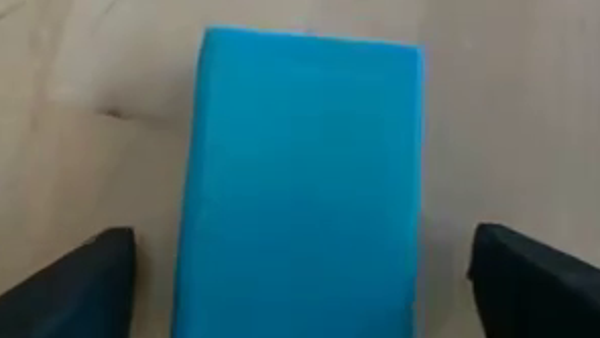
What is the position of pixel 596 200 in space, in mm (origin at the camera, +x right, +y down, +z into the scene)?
(50, 5, 116)

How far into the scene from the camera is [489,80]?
117 millimetres

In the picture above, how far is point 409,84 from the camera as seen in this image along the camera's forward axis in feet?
0.327

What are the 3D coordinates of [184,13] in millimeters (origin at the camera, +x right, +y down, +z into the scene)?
(-20, -27, 114)

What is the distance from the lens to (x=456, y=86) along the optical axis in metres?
0.117

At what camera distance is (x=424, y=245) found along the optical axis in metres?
0.112

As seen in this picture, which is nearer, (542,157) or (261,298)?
(261,298)

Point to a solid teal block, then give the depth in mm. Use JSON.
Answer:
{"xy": [295, 241], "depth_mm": 96}

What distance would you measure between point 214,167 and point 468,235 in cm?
4.6

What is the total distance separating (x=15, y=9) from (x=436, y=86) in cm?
7.4

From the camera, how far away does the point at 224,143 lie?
9.6 cm

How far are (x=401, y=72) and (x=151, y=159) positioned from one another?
43 mm

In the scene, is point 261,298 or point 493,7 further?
point 493,7

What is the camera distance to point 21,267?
4.13 inches

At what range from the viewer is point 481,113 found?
4.58 inches

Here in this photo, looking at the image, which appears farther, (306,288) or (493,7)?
(493,7)

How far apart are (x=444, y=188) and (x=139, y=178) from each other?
0.168ft

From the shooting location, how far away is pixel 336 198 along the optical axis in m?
0.098
